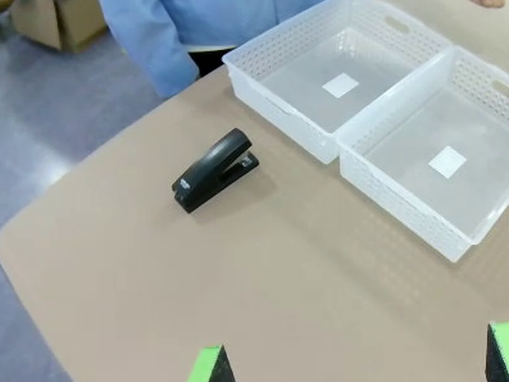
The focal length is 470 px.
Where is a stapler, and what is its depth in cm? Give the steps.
Pixel: (216, 169)
Endpoints: (174, 197), (250, 143)
Span in pixels = sqrt((250 - 174)^2 + (197 - 143)^2) = 93 px
True span: about 11.6 cm
Distance = focal length * true span / span in pixels = 470 * 11.6 / 93 = 58.6 cm
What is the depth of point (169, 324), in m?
0.502
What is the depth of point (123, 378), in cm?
46.4
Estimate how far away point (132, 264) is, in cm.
53.6
